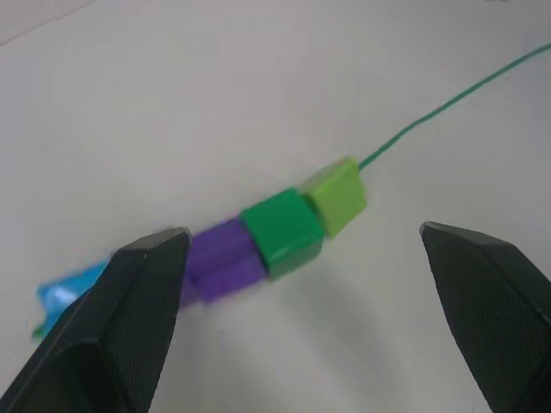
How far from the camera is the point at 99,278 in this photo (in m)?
0.066

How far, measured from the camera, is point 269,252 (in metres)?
0.152

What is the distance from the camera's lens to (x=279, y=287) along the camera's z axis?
0.173 metres

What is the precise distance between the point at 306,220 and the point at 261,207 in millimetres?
23

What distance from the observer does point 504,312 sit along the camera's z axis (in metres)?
0.065

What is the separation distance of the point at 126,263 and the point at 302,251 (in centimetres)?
9.9

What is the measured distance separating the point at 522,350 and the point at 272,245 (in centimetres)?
10.4

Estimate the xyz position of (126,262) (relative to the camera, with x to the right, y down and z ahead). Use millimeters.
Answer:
(-31, 12, 70)

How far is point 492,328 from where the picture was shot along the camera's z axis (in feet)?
0.228

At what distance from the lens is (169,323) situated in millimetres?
82

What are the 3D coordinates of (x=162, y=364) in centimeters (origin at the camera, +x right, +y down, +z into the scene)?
(-2.6, 3.7, 7.8)

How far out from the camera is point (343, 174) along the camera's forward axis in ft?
0.567

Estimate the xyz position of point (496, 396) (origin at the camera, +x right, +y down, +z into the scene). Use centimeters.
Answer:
(4.5, 3.9, 6.9)

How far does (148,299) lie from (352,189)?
0.128m

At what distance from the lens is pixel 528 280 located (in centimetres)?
6.4

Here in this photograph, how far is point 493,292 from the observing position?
2.70 inches

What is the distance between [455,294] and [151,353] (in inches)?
2.87

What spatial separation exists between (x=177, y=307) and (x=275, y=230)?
7.3 centimetres
